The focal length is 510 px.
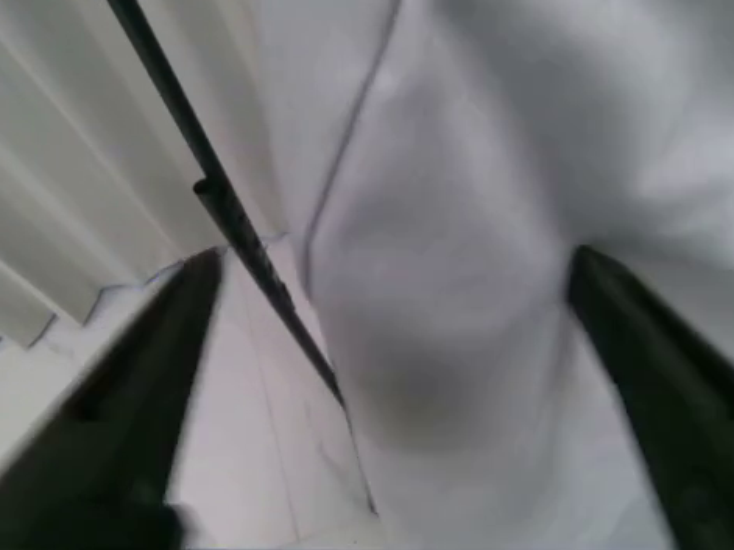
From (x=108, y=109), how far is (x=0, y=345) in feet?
2.752

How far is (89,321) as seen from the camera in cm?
141.1

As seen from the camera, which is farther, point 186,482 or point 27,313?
point 27,313

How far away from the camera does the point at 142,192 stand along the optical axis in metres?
1.191

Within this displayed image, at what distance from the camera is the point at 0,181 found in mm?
1096

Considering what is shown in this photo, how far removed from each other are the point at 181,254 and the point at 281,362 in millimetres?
414

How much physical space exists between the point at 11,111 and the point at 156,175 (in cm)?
31.4

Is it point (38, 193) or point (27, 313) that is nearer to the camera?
point (38, 193)

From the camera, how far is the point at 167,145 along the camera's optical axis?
119.4 centimetres

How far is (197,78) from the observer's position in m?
1.065

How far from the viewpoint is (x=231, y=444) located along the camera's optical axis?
1128 millimetres

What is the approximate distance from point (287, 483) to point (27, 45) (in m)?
0.989

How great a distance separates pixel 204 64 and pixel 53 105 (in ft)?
1.029

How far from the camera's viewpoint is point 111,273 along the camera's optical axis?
1398mm

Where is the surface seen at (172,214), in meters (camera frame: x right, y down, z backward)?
(-0.501, -0.155, -1.281)

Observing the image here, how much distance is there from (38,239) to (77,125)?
0.378 metres

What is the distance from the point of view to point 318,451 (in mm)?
1088

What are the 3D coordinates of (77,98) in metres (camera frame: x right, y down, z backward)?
(-0.584, -0.355, -0.993)

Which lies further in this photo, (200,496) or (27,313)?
(27,313)

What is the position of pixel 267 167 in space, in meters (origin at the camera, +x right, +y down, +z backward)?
(-0.258, -0.276, -1.295)

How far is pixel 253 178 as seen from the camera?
1.311 metres
